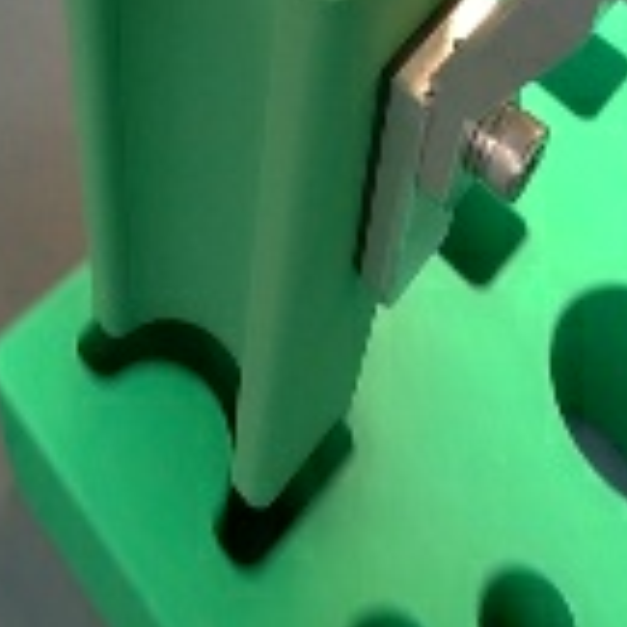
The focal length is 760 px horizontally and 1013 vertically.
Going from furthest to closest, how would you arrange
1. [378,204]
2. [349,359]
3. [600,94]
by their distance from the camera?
[600,94]
[349,359]
[378,204]

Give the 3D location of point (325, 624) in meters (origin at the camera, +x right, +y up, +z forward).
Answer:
(0.002, -0.049, 0.160)

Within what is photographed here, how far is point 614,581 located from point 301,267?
0.333 feet

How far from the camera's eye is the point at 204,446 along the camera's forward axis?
17.3 cm

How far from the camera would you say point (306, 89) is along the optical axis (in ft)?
0.331

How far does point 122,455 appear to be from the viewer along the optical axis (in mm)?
168

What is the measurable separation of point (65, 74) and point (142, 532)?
0.586 feet

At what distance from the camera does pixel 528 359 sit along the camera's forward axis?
7.91 inches

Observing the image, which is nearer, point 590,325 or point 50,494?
point 50,494

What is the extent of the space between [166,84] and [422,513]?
0.092m

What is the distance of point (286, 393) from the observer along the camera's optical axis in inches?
5.56

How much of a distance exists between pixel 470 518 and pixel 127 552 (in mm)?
77

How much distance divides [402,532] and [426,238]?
59mm

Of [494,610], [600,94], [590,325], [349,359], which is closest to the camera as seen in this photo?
[349,359]

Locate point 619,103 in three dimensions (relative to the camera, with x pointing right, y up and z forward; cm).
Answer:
(9.8, 5.1, 25.4)

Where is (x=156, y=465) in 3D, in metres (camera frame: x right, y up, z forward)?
(-0.036, -0.026, 0.169)

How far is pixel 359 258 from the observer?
0.446ft

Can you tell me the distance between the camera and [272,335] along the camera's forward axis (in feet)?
0.424

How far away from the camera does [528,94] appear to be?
0.817 ft

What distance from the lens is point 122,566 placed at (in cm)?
15.8

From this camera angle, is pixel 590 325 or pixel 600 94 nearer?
pixel 590 325

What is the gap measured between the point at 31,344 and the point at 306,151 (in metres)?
0.100
